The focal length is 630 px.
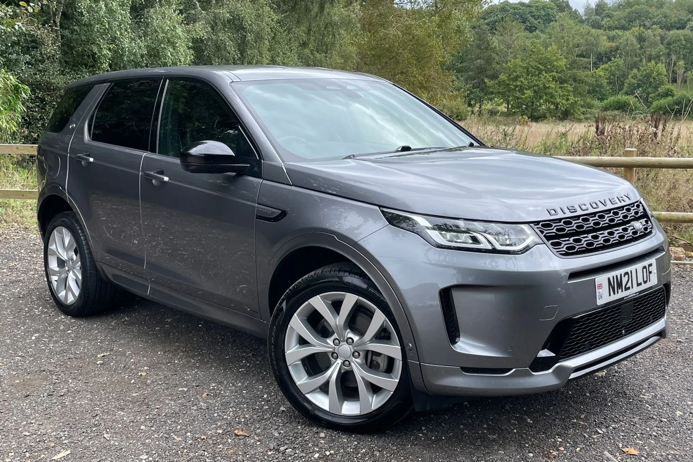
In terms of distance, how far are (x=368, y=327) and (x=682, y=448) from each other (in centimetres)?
152

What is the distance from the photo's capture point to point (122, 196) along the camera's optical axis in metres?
4.03

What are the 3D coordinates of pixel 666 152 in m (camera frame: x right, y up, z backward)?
(4.19, 1.03, -8.29)

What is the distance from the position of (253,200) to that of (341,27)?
90.4 feet

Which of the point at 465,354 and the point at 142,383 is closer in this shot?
the point at 465,354

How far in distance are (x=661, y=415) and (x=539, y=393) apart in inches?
25.5

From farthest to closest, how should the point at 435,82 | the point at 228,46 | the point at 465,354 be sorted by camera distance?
the point at 435,82 > the point at 228,46 > the point at 465,354

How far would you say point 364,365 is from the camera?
286 centimetres

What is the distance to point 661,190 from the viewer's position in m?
7.36

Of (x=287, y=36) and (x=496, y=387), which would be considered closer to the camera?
(x=496, y=387)

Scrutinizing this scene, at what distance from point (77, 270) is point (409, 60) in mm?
36041

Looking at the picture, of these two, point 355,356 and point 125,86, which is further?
point 125,86

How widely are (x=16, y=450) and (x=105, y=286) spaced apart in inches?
72.0

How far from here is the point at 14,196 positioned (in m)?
8.95

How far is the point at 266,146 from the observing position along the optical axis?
3.25 metres

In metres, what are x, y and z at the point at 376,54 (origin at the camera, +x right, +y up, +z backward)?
(1.83, 10.81, -38.75)

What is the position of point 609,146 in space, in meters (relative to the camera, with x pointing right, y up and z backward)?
(3.76, 1.21, -9.05)

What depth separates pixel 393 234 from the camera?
265 cm

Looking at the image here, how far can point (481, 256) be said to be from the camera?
2.51 meters

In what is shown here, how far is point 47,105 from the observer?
17.0m

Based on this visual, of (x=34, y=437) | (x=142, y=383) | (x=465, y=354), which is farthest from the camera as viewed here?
(x=142, y=383)

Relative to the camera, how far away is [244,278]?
10.9ft

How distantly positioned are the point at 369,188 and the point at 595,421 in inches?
63.5
